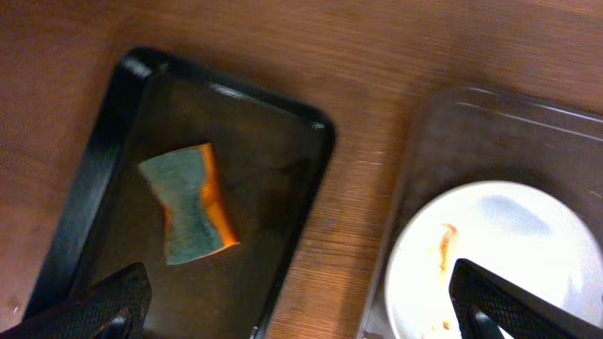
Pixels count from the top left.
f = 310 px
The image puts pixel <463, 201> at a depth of 275 mm.
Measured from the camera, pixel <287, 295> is 284 mm away.
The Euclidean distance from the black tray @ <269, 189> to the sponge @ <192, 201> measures 68 mm.
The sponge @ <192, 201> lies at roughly 256 mm from the camera.
